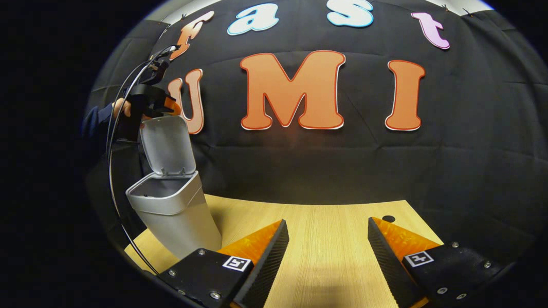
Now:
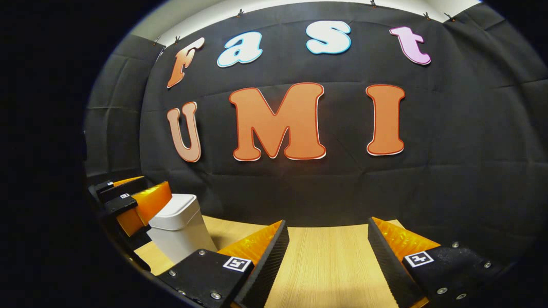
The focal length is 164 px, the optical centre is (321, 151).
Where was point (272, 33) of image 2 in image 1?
[289, 4]
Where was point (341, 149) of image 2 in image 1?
[359, 120]
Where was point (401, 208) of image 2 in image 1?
[412, 188]
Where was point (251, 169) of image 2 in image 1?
[259, 139]
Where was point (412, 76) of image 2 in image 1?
[432, 57]
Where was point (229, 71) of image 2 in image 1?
[240, 38]
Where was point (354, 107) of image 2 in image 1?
[375, 79]
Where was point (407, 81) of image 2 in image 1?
[428, 62]
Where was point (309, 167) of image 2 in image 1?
[324, 138]
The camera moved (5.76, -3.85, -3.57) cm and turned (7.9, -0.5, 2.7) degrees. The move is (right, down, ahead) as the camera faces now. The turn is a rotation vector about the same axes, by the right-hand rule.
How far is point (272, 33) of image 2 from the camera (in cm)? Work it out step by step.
Match in image 1: (289, 4)
Lens distortion: too large to triangulate
Depth by eye ≈ 51.0 cm
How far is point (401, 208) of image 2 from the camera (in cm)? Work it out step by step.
Match in image 1: (412, 188)
Lens distortion: too large to triangulate
Depth by eye ≈ 62.9 cm
